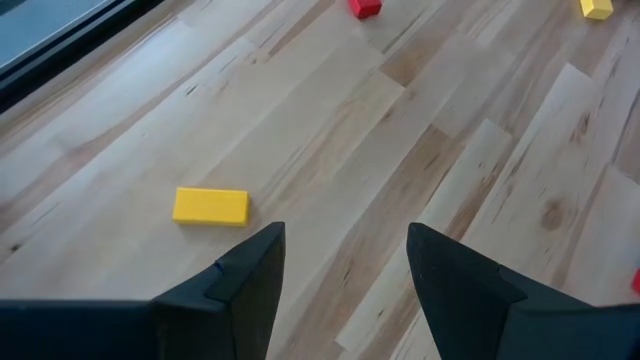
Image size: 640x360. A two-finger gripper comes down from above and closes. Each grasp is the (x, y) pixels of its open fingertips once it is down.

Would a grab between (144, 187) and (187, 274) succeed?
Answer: No

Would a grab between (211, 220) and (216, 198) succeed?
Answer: No

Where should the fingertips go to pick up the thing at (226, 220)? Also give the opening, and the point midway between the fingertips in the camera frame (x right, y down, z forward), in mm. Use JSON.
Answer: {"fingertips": [[210, 237], [217, 182]], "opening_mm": 50, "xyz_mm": [-96, 23, 288]}

